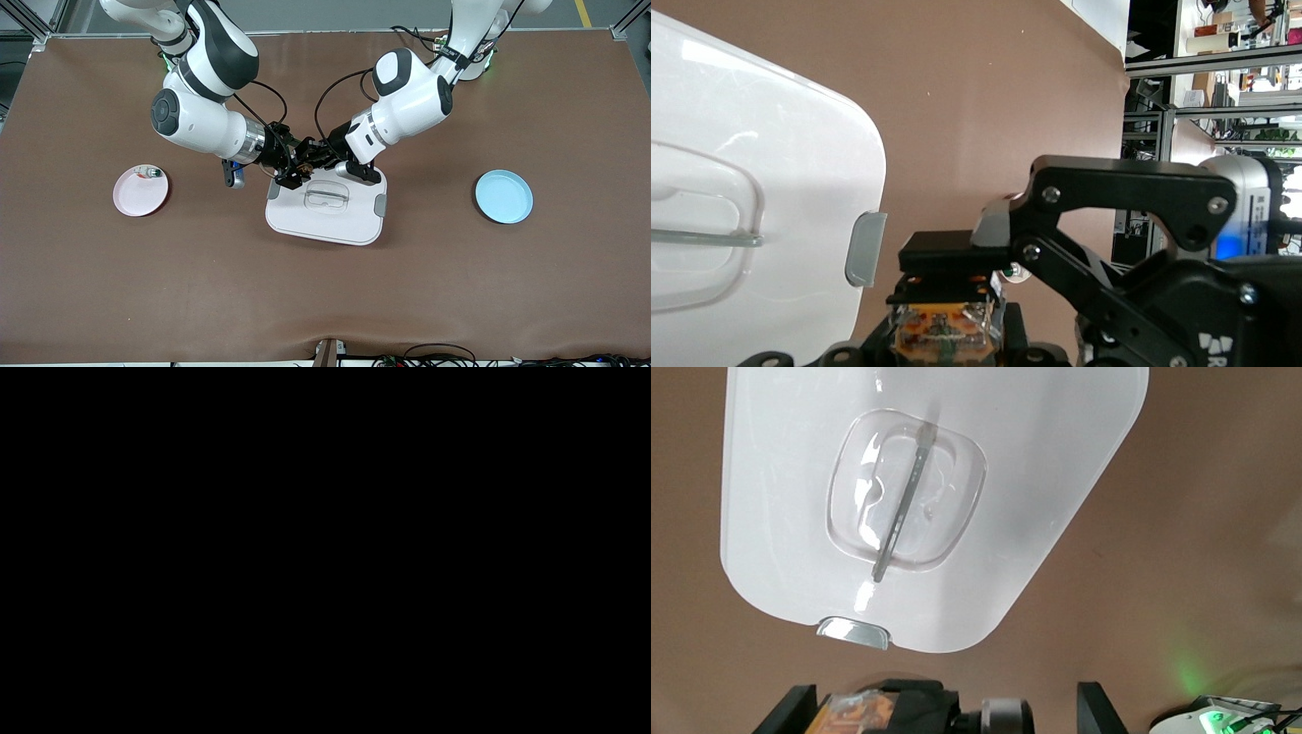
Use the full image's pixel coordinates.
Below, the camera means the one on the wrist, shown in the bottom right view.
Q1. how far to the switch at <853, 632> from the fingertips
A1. ~246mm

